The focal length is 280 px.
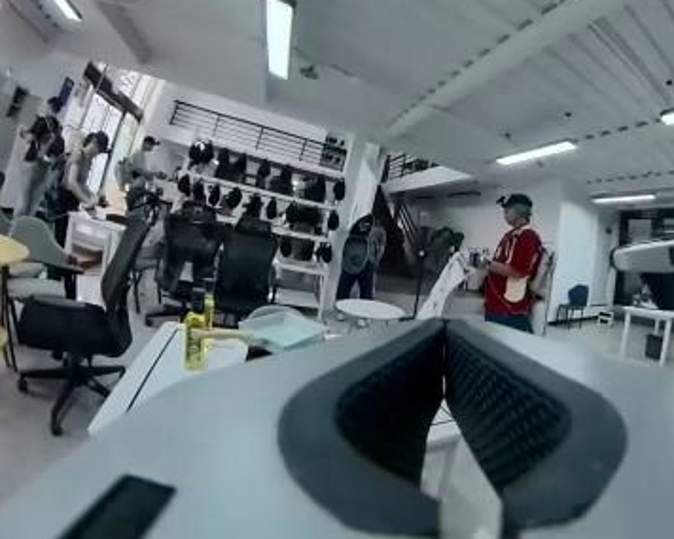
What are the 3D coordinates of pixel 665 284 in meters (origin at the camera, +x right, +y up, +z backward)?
(0.347, -0.050, -0.189)

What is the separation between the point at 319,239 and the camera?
384.4 centimetres

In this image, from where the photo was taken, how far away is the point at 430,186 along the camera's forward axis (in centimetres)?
525.0

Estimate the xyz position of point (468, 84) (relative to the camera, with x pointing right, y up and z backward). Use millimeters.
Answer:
(1118, 1668, -2015)

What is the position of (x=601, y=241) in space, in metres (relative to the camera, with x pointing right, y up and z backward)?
(5.189, 0.226, -4.172)

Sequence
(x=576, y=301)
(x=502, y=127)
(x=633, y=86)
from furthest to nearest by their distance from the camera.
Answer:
(x=576, y=301)
(x=502, y=127)
(x=633, y=86)

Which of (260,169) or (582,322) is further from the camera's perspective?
(582,322)

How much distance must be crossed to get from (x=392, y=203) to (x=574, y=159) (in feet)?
12.429

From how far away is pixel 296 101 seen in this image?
12.588 feet

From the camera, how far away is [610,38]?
90.9cm

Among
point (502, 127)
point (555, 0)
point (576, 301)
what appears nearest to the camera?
point (555, 0)

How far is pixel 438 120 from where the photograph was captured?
327.0 cm

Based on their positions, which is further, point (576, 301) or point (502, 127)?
point (576, 301)

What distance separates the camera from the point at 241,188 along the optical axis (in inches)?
137.20

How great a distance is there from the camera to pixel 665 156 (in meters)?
1.938

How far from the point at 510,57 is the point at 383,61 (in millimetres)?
1303

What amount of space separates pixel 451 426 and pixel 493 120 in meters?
3.456

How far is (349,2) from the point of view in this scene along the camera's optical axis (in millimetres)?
1612

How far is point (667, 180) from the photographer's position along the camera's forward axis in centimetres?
240.7

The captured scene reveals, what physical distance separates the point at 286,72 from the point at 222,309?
85.42 inches

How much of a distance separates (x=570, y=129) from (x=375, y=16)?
2.707 m

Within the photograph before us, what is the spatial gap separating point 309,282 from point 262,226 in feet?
6.155

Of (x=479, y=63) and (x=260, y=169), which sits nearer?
(x=479, y=63)
